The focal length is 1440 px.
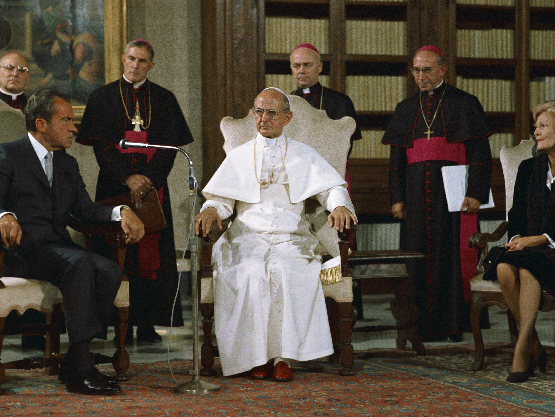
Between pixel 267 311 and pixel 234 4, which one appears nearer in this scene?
pixel 267 311

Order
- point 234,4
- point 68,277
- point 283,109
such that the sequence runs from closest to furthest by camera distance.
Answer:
1. point 68,277
2. point 283,109
3. point 234,4

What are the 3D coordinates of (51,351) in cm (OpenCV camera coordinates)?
(-113, 71, 721)

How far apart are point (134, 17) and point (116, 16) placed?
474mm

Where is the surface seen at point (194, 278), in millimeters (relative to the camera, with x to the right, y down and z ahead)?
(-354, 301, 6183)

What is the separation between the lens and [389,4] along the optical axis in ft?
39.4

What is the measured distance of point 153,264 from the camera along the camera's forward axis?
29.1 ft

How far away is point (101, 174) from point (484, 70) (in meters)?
4.93

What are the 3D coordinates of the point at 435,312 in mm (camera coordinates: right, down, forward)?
(971, 642, 8893)

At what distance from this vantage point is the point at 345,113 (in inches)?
369

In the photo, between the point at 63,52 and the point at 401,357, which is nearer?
the point at 401,357

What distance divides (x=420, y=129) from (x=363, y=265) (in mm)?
1641

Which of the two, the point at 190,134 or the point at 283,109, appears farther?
the point at 190,134

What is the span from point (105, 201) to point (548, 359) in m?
2.59

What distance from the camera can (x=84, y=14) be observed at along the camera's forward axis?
11.6 meters

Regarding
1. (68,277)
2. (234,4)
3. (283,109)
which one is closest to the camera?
(68,277)

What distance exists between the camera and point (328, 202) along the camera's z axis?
7.54 metres

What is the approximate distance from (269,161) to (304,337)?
1.30 metres

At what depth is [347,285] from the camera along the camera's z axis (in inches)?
278

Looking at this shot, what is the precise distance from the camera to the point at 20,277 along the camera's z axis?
657 centimetres

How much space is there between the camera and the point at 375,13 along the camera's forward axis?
12541 mm

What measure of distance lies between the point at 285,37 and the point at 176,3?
1.09 m

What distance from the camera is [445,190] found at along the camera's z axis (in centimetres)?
892
